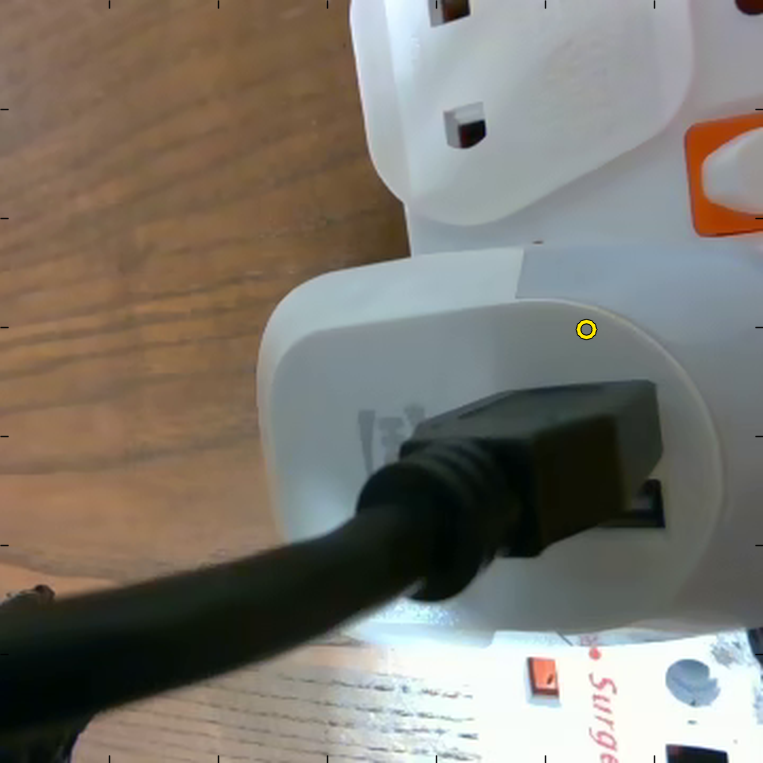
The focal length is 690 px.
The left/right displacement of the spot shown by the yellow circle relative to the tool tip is 2.0 centimetres to the right.
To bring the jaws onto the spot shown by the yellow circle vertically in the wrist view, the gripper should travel 4.7 centimetres up.
